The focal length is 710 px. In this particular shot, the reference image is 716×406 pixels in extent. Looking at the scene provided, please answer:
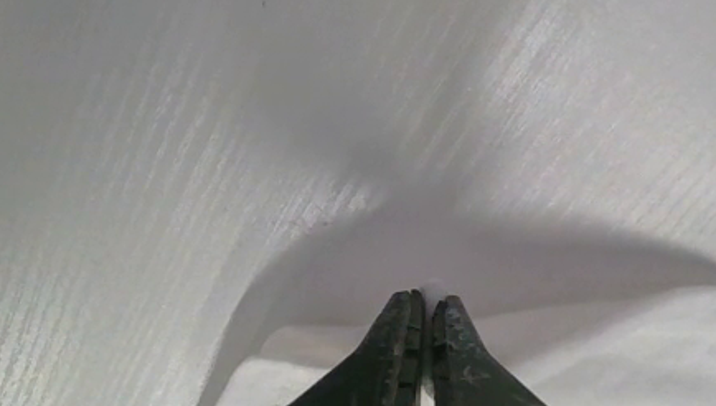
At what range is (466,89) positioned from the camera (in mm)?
157

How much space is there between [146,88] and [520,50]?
8.2 cm

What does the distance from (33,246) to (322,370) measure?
0.078 m

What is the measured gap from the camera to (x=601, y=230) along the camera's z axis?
0.567 ft

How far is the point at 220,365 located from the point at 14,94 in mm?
84

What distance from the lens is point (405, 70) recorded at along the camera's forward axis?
155 millimetres

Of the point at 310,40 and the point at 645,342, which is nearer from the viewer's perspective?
the point at 310,40

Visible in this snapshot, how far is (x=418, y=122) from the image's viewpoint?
16.1 centimetres

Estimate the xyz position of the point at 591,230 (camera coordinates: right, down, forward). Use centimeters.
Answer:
(5.8, 0.6, 17.3)

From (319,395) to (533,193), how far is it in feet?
0.309

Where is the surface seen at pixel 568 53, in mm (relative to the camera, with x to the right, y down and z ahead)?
(46, -33, 152)

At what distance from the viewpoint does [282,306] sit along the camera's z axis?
0.186 m

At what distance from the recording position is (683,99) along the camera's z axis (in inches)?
6.14

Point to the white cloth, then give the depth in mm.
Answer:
(508,271), 179 mm

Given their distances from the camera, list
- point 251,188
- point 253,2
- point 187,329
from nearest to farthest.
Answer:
point 253,2 → point 251,188 → point 187,329

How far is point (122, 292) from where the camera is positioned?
0.608ft

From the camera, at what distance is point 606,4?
147 millimetres

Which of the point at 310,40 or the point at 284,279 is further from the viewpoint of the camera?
the point at 284,279
